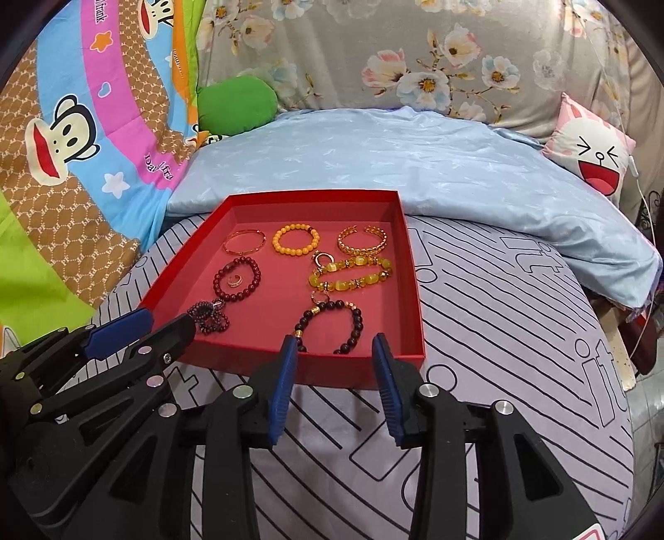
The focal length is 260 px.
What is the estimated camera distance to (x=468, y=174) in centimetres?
40.6

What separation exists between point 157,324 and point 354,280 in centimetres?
20.4

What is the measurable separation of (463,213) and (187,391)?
390 mm

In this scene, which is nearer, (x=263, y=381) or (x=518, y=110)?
(x=263, y=381)

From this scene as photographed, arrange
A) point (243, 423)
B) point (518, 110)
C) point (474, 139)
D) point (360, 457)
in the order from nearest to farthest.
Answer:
1. point (243, 423)
2. point (360, 457)
3. point (474, 139)
4. point (518, 110)

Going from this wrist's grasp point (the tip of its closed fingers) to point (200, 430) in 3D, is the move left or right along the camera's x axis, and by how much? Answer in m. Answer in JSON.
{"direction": "left", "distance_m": 0.042}

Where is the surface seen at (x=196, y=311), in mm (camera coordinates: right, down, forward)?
(-123, 29, 208)

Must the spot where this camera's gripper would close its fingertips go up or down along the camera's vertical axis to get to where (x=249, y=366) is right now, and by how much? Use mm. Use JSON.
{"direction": "down", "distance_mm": 26}

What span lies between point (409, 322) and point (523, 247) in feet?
0.806

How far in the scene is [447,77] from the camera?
2.281 ft

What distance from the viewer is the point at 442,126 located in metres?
0.731

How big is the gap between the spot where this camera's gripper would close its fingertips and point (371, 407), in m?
0.071

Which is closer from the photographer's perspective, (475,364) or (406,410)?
(406,410)

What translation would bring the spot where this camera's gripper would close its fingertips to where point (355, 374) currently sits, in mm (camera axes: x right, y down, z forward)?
(13, 26, 30)

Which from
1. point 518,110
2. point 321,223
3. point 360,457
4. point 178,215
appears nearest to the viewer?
point 360,457

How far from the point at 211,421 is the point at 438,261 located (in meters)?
0.272

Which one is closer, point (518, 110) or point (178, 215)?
point (178, 215)

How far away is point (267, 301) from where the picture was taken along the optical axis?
0.250 metres

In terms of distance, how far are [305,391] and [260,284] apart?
5.19 inches

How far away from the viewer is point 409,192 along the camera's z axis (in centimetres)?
34.2

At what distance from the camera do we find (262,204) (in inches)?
13.51

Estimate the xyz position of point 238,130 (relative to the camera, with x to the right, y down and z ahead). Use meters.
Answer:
(-0.352, -0.553, 0.791)

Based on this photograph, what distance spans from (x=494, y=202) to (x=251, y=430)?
1.347 ft

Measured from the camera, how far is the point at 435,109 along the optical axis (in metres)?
0.832

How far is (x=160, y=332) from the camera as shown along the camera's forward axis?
0.107m

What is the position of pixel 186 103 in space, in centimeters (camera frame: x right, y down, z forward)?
(-47.0, -56.1, 57.6)

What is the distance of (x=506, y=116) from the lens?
0.724 meters
